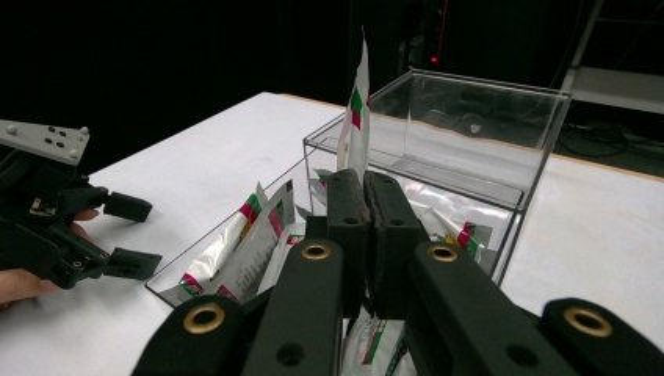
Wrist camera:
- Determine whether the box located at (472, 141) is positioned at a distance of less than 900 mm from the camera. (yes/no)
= yes
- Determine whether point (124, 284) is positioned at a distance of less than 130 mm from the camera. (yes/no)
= no
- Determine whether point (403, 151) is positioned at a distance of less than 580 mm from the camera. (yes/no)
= yes
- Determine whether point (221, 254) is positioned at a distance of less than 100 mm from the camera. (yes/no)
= no
